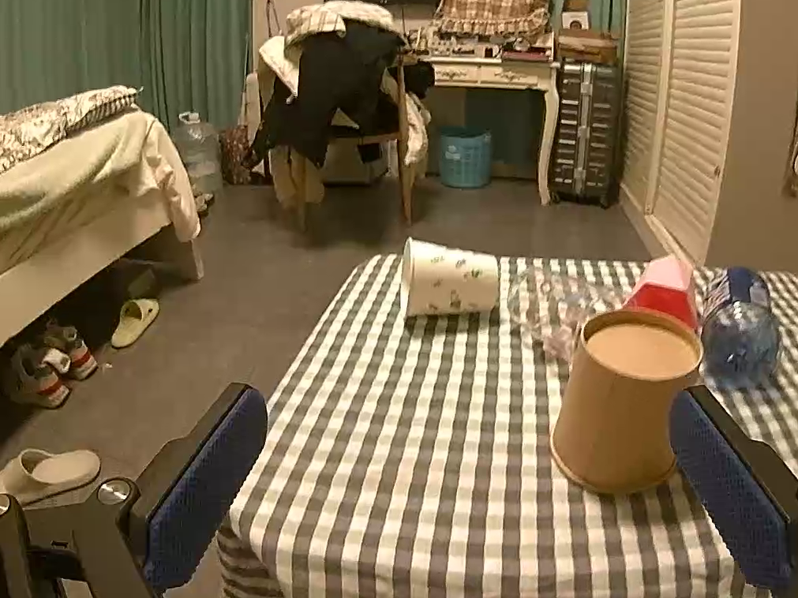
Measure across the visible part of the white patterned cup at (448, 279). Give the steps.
Actual span ≈ 5.8 cm
Opposite edges: (448, 247), (448, 315)
Span in pixels = 315 - 247 = 68 px
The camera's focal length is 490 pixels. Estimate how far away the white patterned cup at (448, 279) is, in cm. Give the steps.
Distance = focal length * actual span / span in pixels = 490 * 5.8 / 68 = 41.8 cm
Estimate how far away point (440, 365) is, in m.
0.37
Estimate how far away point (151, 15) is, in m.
2.57
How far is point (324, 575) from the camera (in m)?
0.20
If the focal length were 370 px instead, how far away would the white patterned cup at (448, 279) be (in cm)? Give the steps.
Distance = focal length * actual span / span in pixels = 370 * 5.8 / 68 = 31.6 cm
